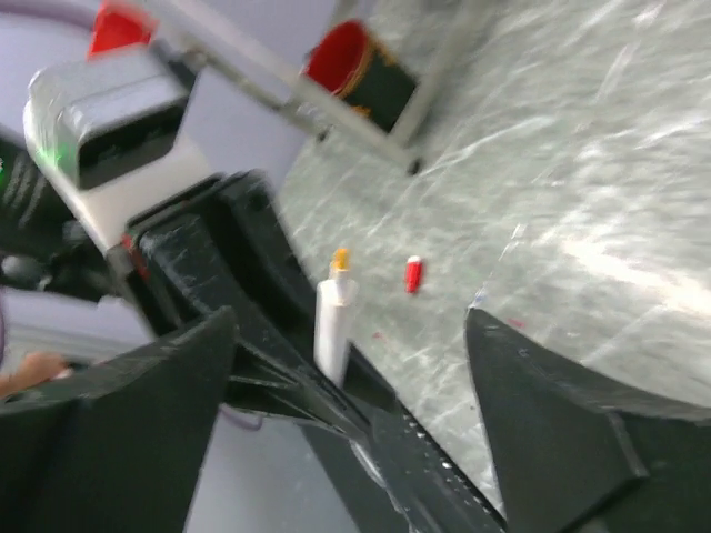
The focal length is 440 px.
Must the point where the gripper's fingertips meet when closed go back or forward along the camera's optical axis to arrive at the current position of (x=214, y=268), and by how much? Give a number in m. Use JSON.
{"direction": "forward", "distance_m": 0.027}

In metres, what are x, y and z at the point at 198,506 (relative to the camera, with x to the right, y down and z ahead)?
(-0.256, 0.373, 0.664)

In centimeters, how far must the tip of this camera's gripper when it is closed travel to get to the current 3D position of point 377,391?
6.2

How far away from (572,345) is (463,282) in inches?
4.84

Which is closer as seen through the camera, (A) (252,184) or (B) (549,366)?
(B) (549,366)

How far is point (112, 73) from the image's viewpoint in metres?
0.140

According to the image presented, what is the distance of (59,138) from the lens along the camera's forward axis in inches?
5.38

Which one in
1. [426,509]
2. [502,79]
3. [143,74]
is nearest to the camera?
[143,74]

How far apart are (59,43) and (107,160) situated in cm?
61.0

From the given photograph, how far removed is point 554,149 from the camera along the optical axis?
400mm

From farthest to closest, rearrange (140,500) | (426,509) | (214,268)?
1. (426,509)
2. (214,268)
3. (140,500)

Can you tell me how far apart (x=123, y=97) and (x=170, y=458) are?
11.1cm

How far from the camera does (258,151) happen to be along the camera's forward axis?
790mm

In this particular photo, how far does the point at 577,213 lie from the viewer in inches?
14.33

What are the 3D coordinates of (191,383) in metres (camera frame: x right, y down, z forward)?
(-0.045, 0.031, 0.114)

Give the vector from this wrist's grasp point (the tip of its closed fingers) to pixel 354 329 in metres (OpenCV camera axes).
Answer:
(-0.006, 0.060, 0.380)

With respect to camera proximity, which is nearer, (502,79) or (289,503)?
(502,79)

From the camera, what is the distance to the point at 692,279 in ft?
0.948

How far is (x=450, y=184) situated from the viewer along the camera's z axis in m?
0.484

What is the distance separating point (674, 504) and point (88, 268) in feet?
0.859

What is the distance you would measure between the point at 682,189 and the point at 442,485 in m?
0.300

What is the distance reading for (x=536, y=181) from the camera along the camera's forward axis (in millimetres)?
404

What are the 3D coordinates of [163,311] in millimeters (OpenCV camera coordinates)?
(-83, 19, 179)

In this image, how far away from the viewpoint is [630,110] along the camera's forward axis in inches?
14.07

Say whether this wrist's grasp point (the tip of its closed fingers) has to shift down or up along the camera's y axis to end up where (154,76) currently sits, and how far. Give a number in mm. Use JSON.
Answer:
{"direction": "up", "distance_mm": 83}

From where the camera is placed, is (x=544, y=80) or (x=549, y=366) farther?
(x=544, y=80)
